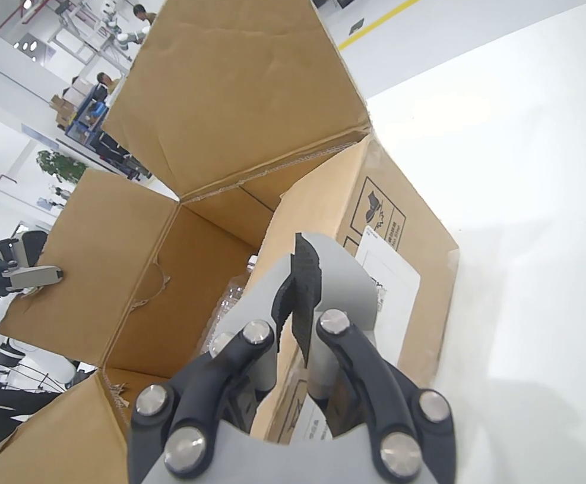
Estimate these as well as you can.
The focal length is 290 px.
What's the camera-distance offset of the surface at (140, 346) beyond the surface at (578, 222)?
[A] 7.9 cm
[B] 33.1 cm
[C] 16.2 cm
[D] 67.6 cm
C
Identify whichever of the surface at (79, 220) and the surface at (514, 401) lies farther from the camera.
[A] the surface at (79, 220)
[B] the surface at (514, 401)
A
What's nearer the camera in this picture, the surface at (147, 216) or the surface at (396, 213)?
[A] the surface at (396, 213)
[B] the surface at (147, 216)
A
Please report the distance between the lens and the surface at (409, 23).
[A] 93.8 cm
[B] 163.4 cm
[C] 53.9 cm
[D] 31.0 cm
B
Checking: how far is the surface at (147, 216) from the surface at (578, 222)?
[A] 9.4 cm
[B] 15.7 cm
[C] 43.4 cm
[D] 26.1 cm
C
